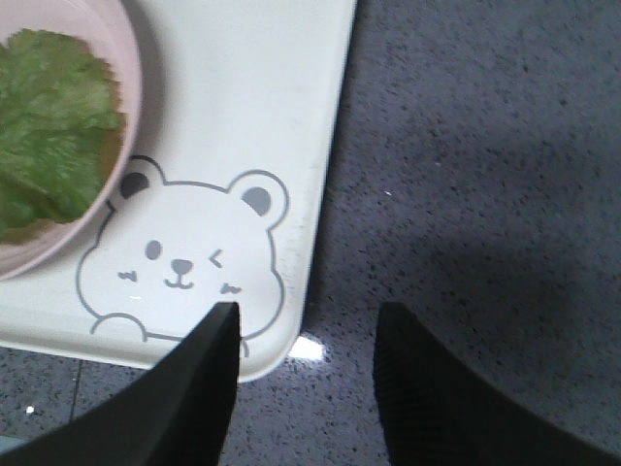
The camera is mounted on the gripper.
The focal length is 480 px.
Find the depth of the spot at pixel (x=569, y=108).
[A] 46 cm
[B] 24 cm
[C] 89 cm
[B]
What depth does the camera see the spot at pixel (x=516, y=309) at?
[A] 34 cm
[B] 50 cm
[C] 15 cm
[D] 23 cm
[D]
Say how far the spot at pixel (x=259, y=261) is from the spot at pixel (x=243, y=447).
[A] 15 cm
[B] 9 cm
[B]
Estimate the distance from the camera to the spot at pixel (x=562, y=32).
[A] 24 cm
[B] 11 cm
[A]
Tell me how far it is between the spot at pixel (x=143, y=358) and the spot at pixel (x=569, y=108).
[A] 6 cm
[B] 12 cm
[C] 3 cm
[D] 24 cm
[D]
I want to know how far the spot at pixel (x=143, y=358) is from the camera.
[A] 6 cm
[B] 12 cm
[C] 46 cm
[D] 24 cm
[D]
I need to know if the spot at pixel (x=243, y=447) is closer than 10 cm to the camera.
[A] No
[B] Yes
[A]
